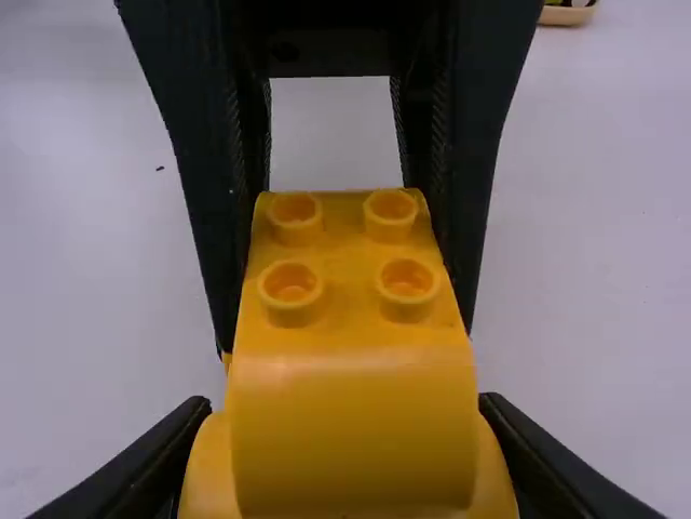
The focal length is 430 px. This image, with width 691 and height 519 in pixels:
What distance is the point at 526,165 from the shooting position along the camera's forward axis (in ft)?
0.653

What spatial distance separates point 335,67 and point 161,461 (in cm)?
10.6

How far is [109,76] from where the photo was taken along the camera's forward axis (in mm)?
247

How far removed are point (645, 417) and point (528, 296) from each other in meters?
0.047

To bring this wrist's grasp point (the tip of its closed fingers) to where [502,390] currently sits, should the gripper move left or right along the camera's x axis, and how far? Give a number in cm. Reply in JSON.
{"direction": "right", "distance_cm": 4.3}

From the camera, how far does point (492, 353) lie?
12.7 centimetres

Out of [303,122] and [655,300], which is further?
[303,122]

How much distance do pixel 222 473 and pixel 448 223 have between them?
0.186ft

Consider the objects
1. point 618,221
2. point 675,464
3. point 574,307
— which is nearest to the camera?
point 675,464

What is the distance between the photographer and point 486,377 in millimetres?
121

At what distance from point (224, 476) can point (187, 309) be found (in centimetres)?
7.2

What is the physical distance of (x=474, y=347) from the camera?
0.128 meters

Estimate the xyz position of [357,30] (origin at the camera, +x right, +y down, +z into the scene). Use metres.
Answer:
(0.003, -0.060, 0.108)

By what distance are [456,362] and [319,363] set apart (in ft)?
0.066

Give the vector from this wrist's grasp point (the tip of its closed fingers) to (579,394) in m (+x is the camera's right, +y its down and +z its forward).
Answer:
(0.065, 0.002, 0.024)

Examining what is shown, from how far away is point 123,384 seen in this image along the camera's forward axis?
115 mm

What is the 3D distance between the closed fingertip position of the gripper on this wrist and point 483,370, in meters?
0.048

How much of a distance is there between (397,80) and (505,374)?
0.088 meters

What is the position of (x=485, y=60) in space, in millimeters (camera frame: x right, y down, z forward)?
(21, -31, 64)

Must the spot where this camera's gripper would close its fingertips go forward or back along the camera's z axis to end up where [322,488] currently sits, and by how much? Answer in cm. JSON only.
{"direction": "back", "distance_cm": 3.4}

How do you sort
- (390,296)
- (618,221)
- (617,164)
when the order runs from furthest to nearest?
(617,164)
(618,221)
(390,296)

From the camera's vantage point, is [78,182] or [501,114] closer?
[501,114]

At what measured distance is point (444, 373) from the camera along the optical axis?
62mm

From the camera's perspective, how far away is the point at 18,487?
9.6 centimetres

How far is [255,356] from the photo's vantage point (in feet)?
0.203

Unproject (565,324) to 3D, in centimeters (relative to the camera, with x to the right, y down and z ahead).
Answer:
(7.0, 1.9, 13.5)
